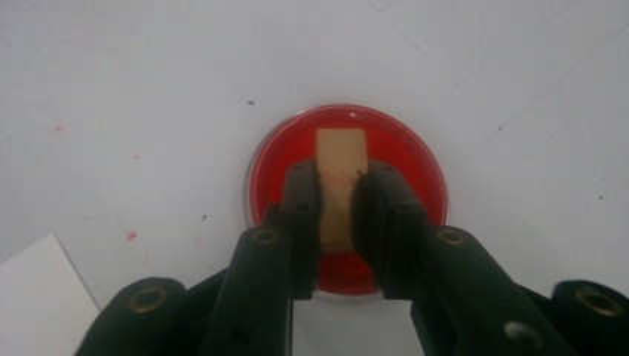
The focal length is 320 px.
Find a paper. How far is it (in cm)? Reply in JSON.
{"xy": [49, 310], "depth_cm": 11.4}
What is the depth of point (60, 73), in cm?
14.8
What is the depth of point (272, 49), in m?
0.162
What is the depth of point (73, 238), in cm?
12.3
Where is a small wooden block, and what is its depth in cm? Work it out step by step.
Pixel: (341, 143)
Edge pixels: (341, 129), (341, 251)
Span in pixels = 251 - 129 = 122 px
True span ≈ 3.7 cm
Depth = focal length · true span / span in pixels = 320 · 3.7 / 122 = 9.7 cm
